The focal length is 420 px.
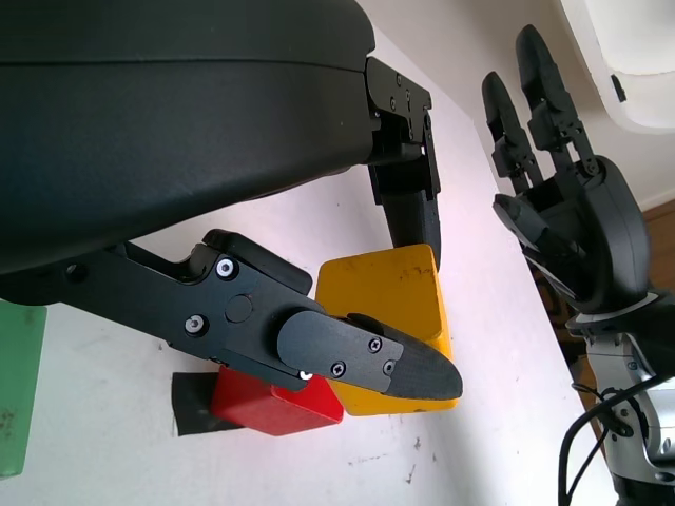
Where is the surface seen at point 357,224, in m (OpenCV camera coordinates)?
(0.017, -0.021, 0.345)

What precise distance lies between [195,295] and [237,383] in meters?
0.115

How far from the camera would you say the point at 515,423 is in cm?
39.1

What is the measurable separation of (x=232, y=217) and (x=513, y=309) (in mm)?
394

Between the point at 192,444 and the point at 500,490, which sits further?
the point at 500,490

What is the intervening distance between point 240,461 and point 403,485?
0.117 m

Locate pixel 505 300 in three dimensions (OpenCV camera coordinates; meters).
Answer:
(0.206, 0.063, 0.503)

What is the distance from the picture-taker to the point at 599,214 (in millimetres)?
257

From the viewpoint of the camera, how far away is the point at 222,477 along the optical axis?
0.180 meters

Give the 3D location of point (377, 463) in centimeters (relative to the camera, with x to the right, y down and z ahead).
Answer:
(2.4, 12.8, 24.6)

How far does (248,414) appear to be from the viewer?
0.181 metres

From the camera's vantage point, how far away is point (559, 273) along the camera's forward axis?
0.267 meters

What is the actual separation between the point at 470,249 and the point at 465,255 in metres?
0.025

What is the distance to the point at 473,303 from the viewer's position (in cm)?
43.3

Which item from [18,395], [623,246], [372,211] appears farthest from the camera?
[372,211]

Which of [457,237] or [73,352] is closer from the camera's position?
[73,352]

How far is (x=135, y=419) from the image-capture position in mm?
166

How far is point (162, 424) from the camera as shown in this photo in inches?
6.77

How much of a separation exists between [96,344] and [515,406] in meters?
0.381

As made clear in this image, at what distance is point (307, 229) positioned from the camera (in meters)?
0.294

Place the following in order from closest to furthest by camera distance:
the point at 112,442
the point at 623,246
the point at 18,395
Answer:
the point at 18,395 → the point at 112,442 → the point at 623,246

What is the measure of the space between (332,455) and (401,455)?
0.197 feet

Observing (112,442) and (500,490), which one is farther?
(500,490)
